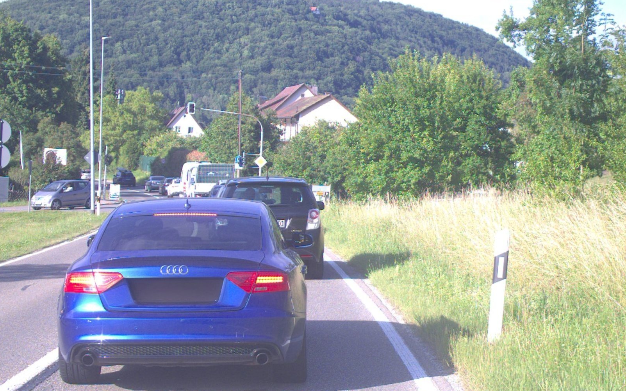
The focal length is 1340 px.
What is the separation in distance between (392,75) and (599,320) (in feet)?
140

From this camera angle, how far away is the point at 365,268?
24.0 metres

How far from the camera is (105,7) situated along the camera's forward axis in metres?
58.8

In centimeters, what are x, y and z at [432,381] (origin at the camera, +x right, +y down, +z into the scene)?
(92, 142, 1028)

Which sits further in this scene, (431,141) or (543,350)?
(431,141)

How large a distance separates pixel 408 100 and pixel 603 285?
39343mm

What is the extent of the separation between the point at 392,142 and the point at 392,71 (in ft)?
10.4

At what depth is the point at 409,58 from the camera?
53775mm

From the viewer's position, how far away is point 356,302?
1695cm

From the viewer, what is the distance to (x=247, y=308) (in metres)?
9.01

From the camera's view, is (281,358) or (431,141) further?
(431,141)

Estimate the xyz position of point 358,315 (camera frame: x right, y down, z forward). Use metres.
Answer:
(0.52, 1.36, 15.33)

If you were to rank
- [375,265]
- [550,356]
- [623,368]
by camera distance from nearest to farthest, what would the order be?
[623,368], [550,356], [375,265]

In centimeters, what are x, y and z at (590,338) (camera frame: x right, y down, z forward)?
(219, 113, 1055)

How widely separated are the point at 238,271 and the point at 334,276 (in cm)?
1199

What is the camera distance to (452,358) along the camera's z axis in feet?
36.7

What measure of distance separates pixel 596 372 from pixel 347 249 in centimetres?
1979

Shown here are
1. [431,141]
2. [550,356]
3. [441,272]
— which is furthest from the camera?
[431,141]

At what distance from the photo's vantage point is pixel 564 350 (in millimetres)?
9847

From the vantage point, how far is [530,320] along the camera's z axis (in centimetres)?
1232

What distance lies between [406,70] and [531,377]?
45252 mm

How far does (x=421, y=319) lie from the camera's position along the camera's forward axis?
14299 millimetres

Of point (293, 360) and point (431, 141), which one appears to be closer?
point (293, 360)
